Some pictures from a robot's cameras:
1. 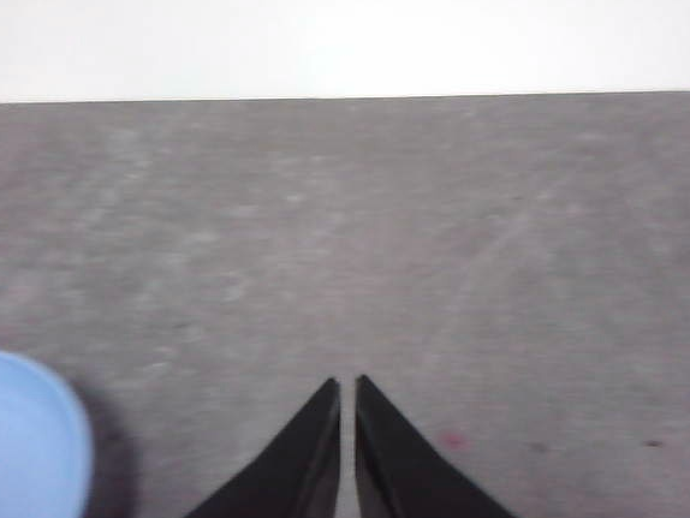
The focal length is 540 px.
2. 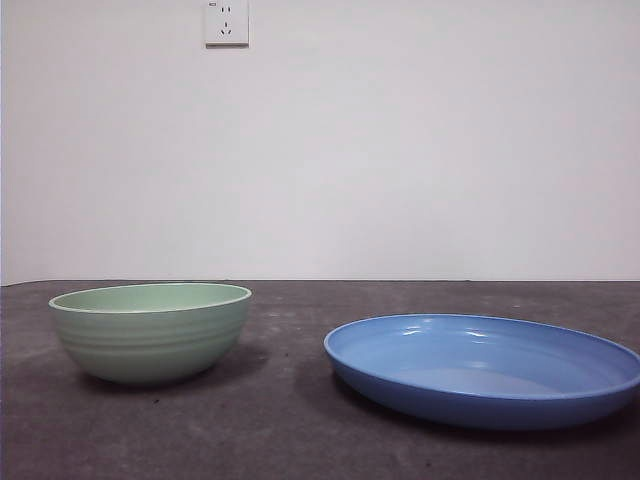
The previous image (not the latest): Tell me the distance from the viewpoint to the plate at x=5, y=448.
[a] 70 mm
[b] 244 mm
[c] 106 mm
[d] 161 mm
[b] 244 mm
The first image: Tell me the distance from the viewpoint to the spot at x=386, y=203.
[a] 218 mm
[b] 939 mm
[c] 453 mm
[c] 453 mm
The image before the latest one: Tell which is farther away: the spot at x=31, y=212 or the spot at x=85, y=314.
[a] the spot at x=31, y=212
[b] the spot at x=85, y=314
[a] the spot at x=31, y=212
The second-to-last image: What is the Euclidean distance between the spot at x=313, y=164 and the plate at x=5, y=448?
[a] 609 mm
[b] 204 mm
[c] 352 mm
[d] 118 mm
[c] 352 mm
